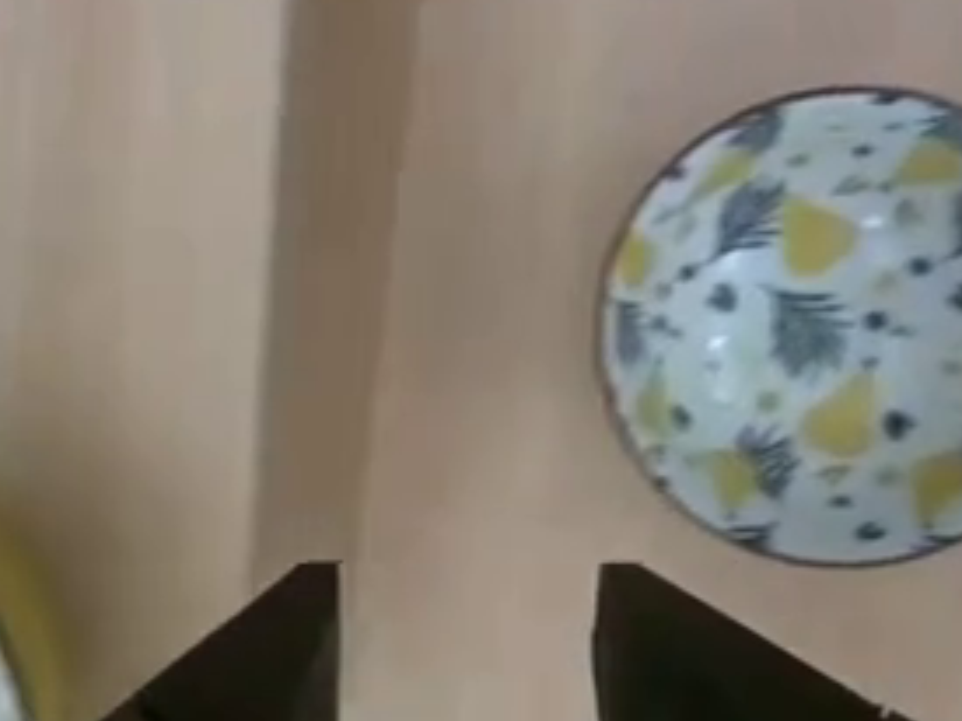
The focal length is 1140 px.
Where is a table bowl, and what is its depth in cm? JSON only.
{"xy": [851, 323], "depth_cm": 33.2}
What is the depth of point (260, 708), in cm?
7.5
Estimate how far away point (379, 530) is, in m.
0.389
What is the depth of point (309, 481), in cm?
39.3
